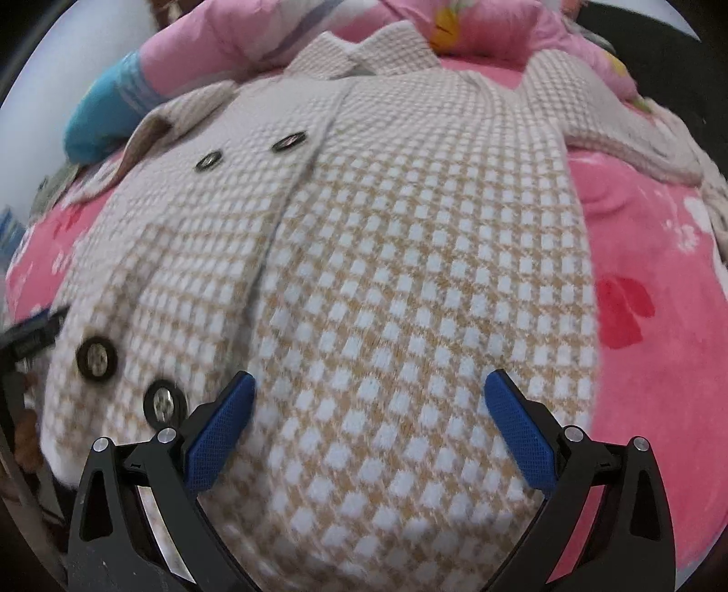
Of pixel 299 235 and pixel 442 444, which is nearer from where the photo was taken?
pixel 442 444

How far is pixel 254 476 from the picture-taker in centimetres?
8.1

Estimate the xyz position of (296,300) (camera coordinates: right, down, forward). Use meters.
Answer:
(-0.030, 0.000, 0.112)

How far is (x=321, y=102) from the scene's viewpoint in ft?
0.709

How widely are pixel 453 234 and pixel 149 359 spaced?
151 mm

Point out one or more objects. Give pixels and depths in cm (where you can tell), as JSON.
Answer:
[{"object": "pink blanket", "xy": [659, 364]}, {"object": "coat", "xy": [386, 273], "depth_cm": 11.6}]

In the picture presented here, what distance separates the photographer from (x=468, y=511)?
7.0 cm

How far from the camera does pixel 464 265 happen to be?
11.3cm

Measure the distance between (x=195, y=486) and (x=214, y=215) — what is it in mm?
136

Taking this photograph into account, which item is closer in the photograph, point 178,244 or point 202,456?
point 202,456

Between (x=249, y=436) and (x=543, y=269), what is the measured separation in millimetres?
138

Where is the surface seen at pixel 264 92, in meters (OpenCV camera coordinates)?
(-0.147, -0.287, 0.293)

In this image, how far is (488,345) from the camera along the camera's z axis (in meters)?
0.099

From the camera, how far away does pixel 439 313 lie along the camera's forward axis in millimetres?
104

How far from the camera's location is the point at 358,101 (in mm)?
212

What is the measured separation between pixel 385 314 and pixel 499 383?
0.162ft

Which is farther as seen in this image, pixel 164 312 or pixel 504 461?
pixel 164 312

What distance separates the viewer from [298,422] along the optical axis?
0.092 m
